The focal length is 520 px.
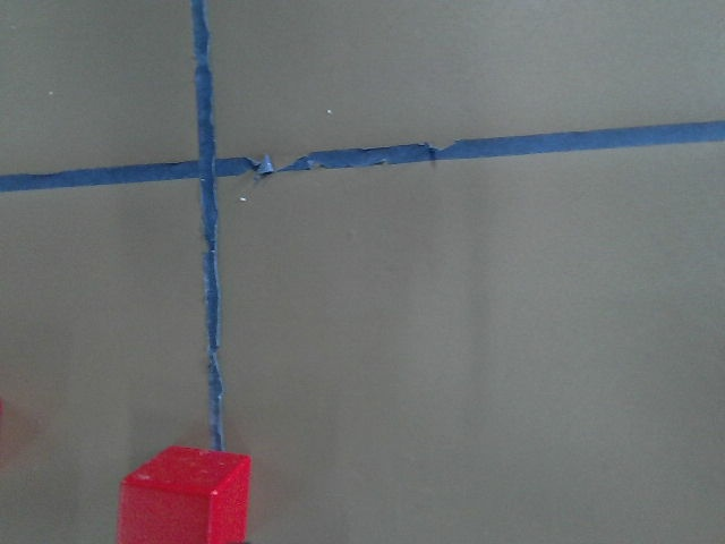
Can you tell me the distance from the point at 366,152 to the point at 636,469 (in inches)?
8.94

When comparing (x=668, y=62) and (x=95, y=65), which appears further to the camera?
(x=95, y=65)

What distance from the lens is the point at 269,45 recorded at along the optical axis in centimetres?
29.8

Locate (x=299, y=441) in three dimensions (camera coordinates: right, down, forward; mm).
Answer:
(-37, 99, 303)

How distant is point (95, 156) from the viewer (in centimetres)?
31.2

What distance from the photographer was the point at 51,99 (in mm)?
314

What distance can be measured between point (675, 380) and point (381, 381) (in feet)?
0.517

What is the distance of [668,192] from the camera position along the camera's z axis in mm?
276

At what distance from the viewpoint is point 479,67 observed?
28.5cm

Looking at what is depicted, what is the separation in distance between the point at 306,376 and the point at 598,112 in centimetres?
21.6

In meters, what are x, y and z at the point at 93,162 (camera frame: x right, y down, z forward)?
(-0.161, -0.064, 0.312)

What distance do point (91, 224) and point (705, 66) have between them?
353 mm

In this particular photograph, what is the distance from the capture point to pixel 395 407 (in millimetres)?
296

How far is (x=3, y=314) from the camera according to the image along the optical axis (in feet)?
1.055

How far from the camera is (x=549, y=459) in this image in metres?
0.288

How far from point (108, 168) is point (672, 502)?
37.0 centimetres

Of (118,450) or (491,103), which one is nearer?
(491,103)

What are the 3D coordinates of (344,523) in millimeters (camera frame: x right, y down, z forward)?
(-11, 145, 301)

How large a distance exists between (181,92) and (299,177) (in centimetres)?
8.6

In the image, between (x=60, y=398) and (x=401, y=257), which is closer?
(x=401, y=257)

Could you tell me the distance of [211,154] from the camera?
0.303m
